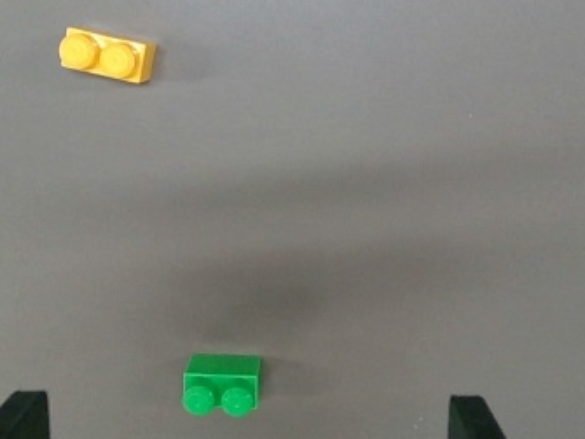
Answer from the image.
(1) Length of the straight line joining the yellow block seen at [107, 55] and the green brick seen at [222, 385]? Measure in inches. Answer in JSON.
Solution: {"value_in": 11.2}
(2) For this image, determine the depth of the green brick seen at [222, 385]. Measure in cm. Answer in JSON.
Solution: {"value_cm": 58.1}
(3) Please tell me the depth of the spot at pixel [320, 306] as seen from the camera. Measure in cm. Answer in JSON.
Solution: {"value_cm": 59.9}
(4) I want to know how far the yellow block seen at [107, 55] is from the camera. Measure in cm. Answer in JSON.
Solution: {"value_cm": 50.3}
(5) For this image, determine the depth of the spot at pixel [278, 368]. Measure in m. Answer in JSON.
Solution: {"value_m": 0.616}
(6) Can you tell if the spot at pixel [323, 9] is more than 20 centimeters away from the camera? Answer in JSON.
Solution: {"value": true}
